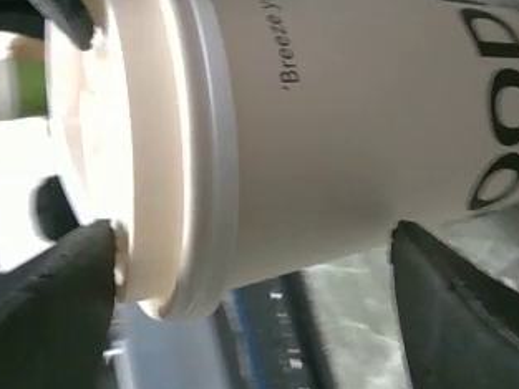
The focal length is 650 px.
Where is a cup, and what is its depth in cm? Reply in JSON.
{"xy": [256, 120], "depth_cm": 12.4}
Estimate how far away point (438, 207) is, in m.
0.159
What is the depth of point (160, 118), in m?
0.119
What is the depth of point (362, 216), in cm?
14.3
